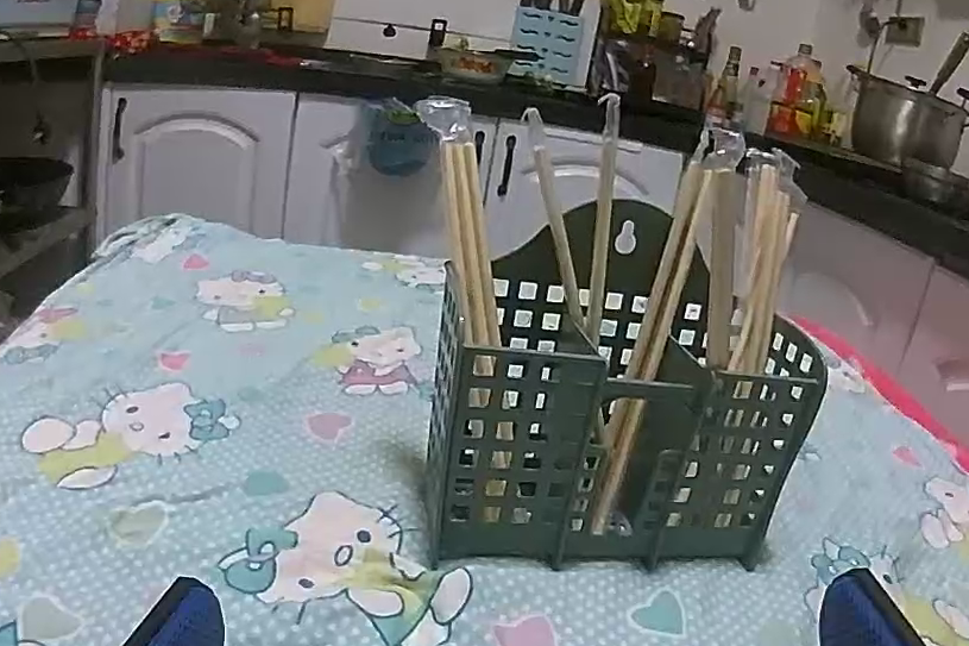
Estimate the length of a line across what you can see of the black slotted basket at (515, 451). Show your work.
Real size ~ 17.5 cm
Edges: (618, 558), (636, 202)
Size in the image = sqrt((636 - 618)**2 + (558 - 202)**2) = 356 px
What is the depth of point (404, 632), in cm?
28.1
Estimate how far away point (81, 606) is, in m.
0.248
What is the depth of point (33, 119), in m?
1.225
